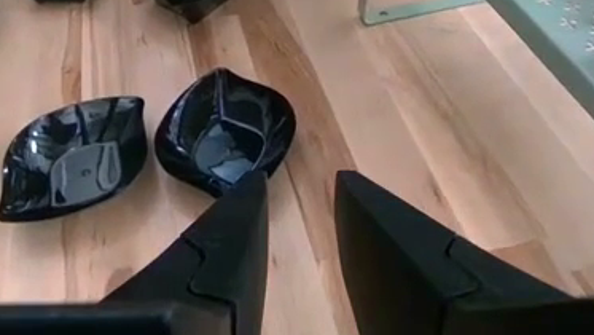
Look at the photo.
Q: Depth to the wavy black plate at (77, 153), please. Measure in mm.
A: About 325 mm.
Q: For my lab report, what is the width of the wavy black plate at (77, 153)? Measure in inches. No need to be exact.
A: About 3 in.
